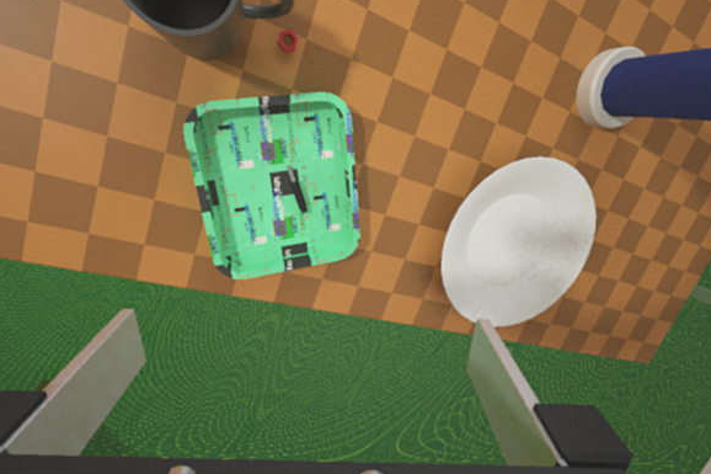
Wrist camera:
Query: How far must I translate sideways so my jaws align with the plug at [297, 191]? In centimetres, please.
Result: From here, 3.5 centimetres to the left.
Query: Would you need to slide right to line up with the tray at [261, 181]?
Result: No.
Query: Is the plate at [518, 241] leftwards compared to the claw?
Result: No.
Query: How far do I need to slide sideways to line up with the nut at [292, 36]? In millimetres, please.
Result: Best guess: 34 millimetres to the left.
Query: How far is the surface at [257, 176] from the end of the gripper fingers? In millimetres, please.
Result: Around 240 millimetres, I'd say.
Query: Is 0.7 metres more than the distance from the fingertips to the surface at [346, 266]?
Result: Yes.
